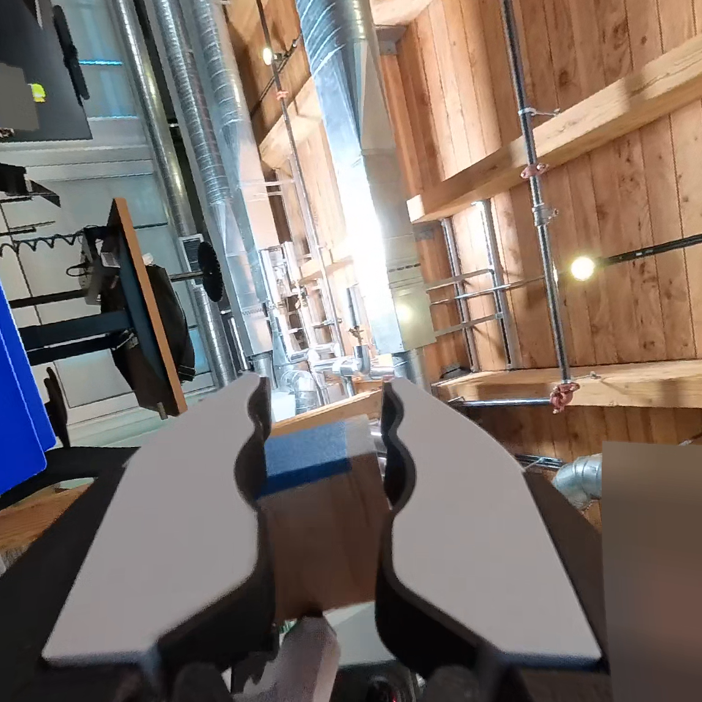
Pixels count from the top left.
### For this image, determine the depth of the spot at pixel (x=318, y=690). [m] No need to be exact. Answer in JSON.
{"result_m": 0.11}

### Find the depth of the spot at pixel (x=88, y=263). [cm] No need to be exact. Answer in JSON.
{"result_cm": 188}

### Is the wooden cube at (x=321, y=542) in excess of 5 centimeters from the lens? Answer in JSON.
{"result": true}

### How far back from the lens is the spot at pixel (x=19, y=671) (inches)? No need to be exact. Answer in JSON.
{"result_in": 2}

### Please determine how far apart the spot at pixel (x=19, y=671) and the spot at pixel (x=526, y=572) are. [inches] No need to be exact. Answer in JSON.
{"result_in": 3}

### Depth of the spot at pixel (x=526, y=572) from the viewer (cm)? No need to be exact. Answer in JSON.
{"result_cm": 7}

